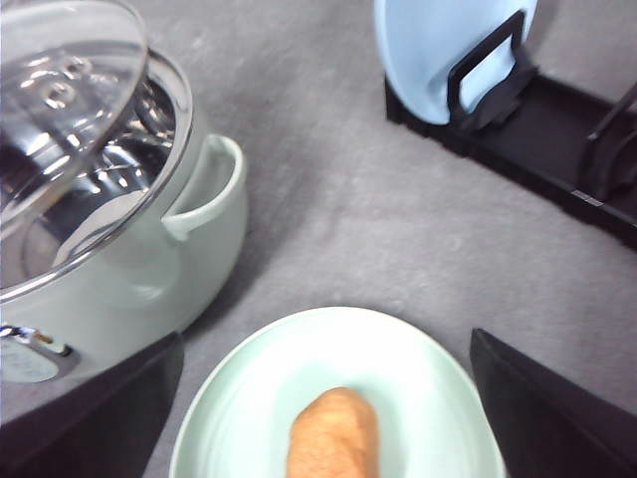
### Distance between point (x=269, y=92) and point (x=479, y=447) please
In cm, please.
41.1 cm.

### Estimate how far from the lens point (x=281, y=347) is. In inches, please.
12.9 in.

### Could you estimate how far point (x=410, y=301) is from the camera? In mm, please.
348 mm.

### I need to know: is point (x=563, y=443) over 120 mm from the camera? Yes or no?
No.

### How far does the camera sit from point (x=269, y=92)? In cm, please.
51.4 cm.

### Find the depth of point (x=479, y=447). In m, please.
0.273 m.

